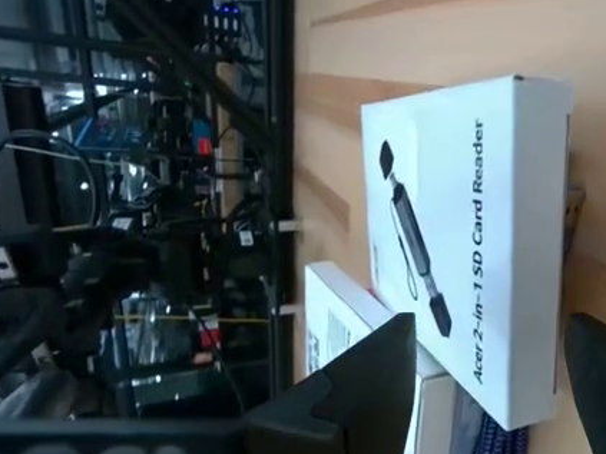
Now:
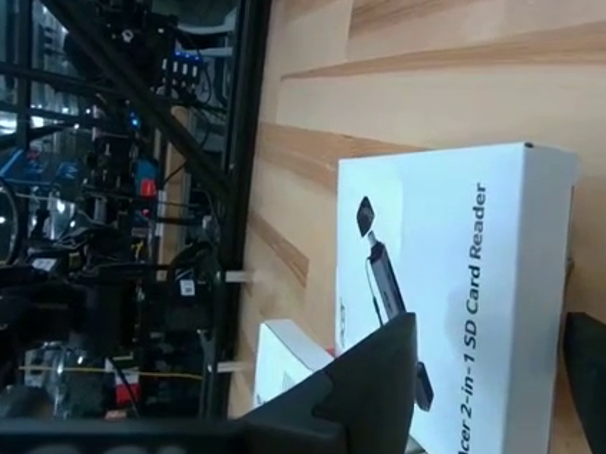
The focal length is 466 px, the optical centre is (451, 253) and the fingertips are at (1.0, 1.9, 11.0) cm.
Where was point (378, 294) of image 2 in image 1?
[402, 232]
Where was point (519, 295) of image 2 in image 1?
[517, 226]
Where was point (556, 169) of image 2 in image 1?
[548, 100]
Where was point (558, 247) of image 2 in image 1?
[554, 177]
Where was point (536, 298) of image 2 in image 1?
[534, 227]
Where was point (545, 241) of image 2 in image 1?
[539, 172]
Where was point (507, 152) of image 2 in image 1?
[500, 86]
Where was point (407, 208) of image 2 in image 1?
[421, 148]
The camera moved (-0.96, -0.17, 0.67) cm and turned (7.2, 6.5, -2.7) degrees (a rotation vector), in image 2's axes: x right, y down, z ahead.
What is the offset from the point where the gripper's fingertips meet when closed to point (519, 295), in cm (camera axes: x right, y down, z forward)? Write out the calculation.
Same point in image 1: (517, 226)
Lens distortion: small
Without the rotation = (517, 226) rotated by (-7.2, -6.5, 2.7) degrees = (463, 287)
Parallax in x = 463 - 519 = -56 px
Pixels from centre = 463 - 451 = 12 px
Depth = (focal length · move right - pixels from centre · move ahead) / parallax = (466 · (-0.96) - 12 · 0.67) / (-56) = (-447.36 - 8.04) / (-56) = -455.4 / (-56) = 8.1 cm
Right of the camera = (x - centre x) · depth / focal length = (519 - 451) · 8.1 / 466 = 1.2 cm
Down from the camera = (y - centre y) · depth / focal length = (295 - 253) · 8.1 / 466 = 0.7 cm
Offset = (right, down, depth) - fingertips = (1.2, 0.7, 8.1) - (1.0, 1.9, 11.0) = (0.2, -1.2, -2.9) cm
If I closed now, would that point be between the fingertips? no
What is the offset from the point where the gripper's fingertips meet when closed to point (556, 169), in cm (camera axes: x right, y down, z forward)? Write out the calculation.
Same point in image 1: (548, 100)
Lens distortion: small
Without the rotation = (548, 100) rotated by (-7.2, -6.5, 2.7) degrees = (497, 168)
Parallax in x = 497 - 556 = -59 px
Pixels from centre = 497 - 451 = 46 px
Depth = (focal length · move right - pixels from centre · move ahead) / parallax = (466 · (-0.96) - 46 · 0.67) / (-59) = (-447.36 - 30.82) / (-59) = -478.18 / (-59) = 8.1 cm
Right of the camera = (x - centre x) · depth / focal length = (556 - 451) · 8.1 / 466 = 1.8 cm
Down from the camera = (y - centre y) · depth / focal length = (169 - 253) · 8.1 / 466 = -1.5 cm
Offset = (right, down, depth) - fingertips = (1.8, -1.5, 8.1) - (1.0, 1.9, 11.0) = (0.8, -3.4, -2.9) cm
If I closed now, would that point be between the fingertips? no
